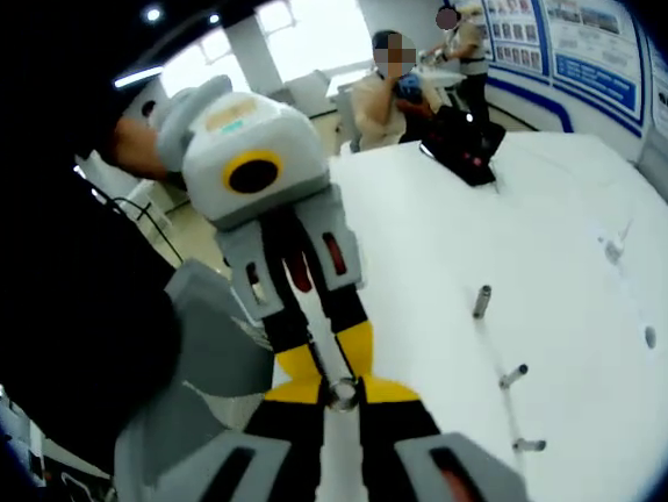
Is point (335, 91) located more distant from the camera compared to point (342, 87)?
Yes
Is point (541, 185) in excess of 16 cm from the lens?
Yes
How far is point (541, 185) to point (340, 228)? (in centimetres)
51.6
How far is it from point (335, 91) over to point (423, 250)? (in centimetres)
192.9
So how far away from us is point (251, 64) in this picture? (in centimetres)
312.5
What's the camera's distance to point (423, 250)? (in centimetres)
35.7
